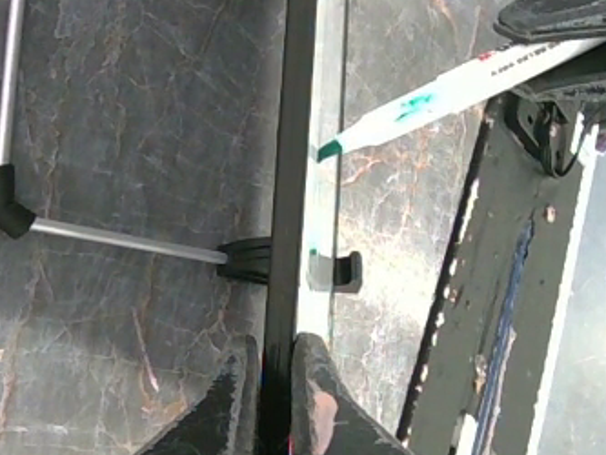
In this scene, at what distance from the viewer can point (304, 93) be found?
14.5 cm

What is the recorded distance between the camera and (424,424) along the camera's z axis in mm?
423

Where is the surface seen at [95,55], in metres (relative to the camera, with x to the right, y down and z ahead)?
(-0.079, -0.066, 0.301)

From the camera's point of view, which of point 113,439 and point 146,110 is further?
point 146,110

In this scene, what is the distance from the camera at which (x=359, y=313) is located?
0.39m

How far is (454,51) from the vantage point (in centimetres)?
47.9

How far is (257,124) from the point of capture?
0.36 meters

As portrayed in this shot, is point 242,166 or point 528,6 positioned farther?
point 242,166

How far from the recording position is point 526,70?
0.631ft

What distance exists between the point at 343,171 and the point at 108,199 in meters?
0.14

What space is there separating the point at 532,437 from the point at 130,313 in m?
0.30

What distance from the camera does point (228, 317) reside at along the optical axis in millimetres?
334

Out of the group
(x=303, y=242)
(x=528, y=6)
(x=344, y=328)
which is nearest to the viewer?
(x=303, y=242)

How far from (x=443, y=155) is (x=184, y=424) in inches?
14.93

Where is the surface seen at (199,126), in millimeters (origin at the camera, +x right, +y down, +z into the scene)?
(-44, -43, 334)

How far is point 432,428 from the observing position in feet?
1.40

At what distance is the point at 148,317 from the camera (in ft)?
1.00

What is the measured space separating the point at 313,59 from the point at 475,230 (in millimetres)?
347

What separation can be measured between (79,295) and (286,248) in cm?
16.7

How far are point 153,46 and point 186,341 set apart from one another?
12.1 cm

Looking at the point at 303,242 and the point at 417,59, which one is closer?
the point at 303,242

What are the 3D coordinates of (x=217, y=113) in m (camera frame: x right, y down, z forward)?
(-0.037, -0.049, 0.342)

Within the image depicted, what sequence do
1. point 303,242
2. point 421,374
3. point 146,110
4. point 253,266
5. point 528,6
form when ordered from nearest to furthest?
1. point 303,242
2. point 528,6
3. point 146,110
4. point 253,266
5. point 421,374
